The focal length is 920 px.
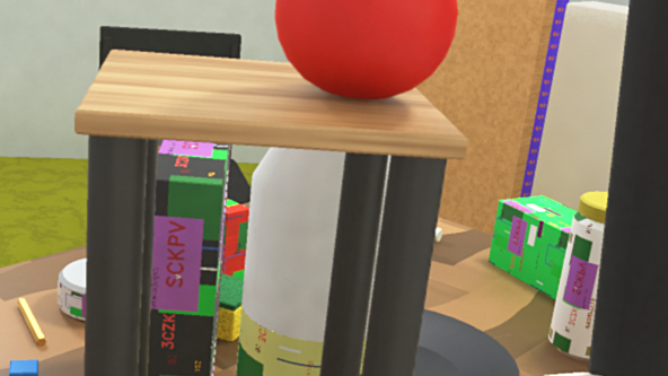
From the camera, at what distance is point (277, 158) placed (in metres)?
0.497

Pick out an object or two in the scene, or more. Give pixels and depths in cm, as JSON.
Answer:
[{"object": "box", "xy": [184, 298], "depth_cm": 59.5}]

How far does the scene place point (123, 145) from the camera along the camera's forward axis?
29.0 centimetres

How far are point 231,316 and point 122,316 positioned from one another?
0.507 metres

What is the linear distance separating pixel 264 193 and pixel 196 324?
0.148m

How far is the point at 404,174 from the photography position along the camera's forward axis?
1.007 feet

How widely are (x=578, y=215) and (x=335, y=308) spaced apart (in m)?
0.484

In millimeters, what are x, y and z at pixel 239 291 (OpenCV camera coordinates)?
(-86, 95, 835)

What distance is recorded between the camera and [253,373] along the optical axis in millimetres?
523

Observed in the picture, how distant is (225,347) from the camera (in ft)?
2.654

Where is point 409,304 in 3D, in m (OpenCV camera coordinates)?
(0.026, 0.040, 0.320)

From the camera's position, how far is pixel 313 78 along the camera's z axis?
328 millimetres

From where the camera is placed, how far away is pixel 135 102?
300mm

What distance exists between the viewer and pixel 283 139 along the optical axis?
294 mm
